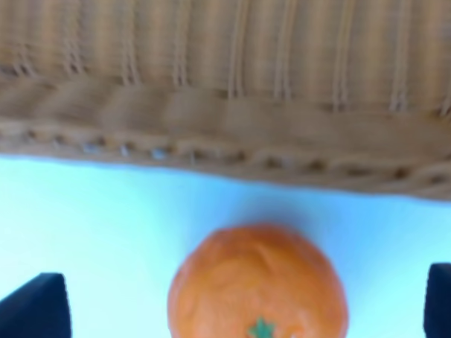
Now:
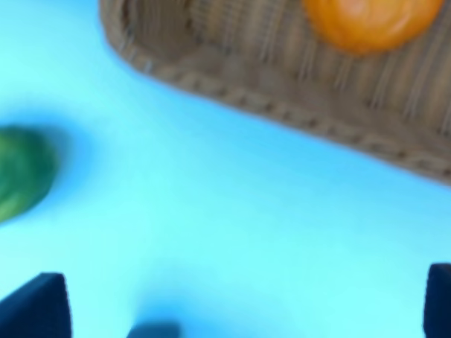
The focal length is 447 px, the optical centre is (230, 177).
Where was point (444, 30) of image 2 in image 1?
out of view
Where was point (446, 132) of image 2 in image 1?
[349, 113]
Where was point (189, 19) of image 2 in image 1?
out of view
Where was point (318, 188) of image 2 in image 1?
[207, 229]
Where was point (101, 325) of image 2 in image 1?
out of view
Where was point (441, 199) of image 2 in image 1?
[379, 205]
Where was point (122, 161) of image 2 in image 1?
out of view
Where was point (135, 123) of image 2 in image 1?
out of view
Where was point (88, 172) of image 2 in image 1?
out of view
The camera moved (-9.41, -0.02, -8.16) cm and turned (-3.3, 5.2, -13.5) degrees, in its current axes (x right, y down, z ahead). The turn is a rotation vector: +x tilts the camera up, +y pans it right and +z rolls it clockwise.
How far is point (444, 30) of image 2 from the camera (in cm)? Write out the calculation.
Match in image 1: out of view, so can't triangulate
Depth ~ 27.4 cm
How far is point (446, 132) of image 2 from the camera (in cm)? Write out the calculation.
Match in image 1: (349, 113)
Lens distortion: small
With the camera's turn undone = (349, 113) rotated by (3.3, -5.2, 13.5) degrees = (322, 113)
Parallax in x = 322 - 446 = -124 px
Pixels from centre = 322 - 230 = 92 px
Depth = (focal length * move right - pixels from centre * move ahead) / parallax = (447 * (-9.41) - 92 * (-8.16)) / (-124) = (-4206.27 - (-750.72)) / (-124) = -3455.55 / (-124) = 27.9 cm
